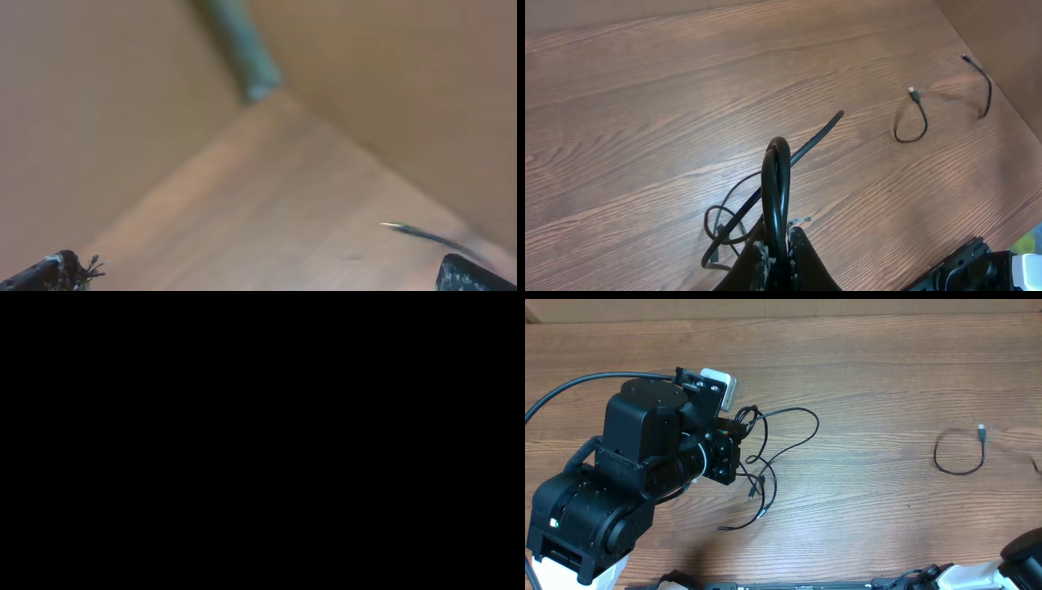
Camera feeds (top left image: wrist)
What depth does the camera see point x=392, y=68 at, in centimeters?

31.8 centimeters

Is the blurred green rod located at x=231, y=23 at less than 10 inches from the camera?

no

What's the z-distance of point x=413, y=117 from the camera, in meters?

0.345 meters

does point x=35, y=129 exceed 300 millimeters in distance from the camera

yes

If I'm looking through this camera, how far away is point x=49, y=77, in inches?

17.2 inches

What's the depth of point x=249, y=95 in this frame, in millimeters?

639 millimeters

